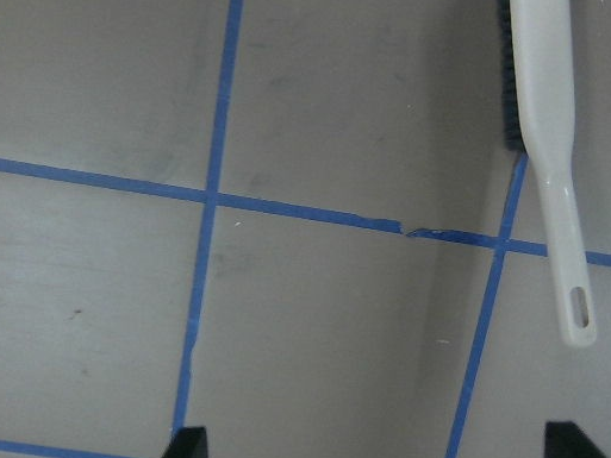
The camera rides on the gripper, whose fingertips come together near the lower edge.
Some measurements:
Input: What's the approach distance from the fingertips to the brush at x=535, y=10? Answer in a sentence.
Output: Depth-wise, along the approach, the brush at x=535, y=10 lies in front of the fingers by 9.0 in.
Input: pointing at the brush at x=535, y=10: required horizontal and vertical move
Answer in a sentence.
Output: You point straight at the brush at x=535, y=10 after moving 4.8 in to the right and 7.4 in up.
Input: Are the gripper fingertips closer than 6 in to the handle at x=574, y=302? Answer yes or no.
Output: no
